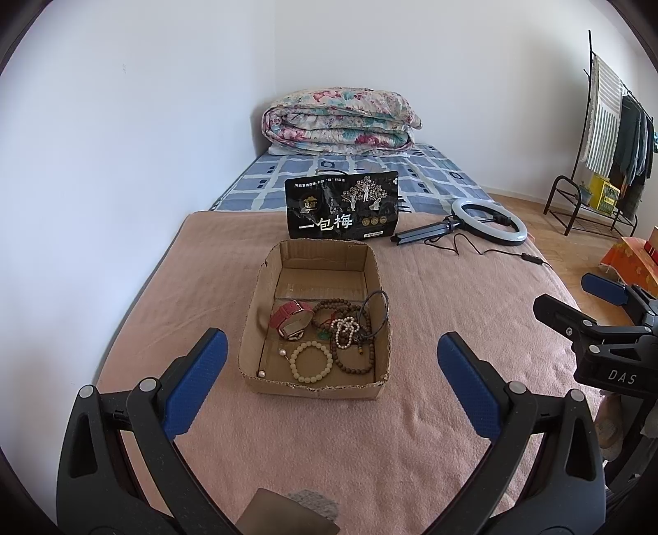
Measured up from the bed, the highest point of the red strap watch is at 59 millimeters.
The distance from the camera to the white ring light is 665 millimeters.
